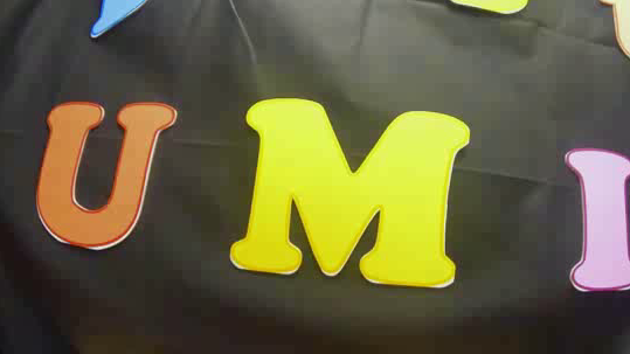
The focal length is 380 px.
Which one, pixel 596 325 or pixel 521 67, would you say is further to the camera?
pixel 521 67

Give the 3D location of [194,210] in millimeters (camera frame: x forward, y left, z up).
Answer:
(603, 202, -57)

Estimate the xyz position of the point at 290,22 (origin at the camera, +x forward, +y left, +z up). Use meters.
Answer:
(0.673, 0.062, 0.334)

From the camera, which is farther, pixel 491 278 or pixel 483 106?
pixel 483 106

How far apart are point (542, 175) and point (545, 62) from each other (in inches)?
11.97

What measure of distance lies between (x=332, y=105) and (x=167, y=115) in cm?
29.9

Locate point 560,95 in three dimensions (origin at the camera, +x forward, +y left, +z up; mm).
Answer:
(648, -492, 213)

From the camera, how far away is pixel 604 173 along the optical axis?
591mm

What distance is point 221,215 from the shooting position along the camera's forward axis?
597 millimetres

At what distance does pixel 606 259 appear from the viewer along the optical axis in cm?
54.4

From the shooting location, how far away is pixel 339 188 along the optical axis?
59.4cm

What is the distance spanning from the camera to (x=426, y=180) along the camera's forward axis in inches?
23.33

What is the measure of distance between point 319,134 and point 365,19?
0.963 ft

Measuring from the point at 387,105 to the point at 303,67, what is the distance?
0.558 ft

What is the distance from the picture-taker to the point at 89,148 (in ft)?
2.114

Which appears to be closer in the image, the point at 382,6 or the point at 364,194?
the point at 364,194

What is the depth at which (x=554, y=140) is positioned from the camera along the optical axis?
61.9cm

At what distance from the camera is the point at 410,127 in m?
0.617

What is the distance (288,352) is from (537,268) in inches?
18.25

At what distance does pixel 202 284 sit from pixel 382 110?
0.445 meters

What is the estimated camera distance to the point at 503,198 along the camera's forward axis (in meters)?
0.587
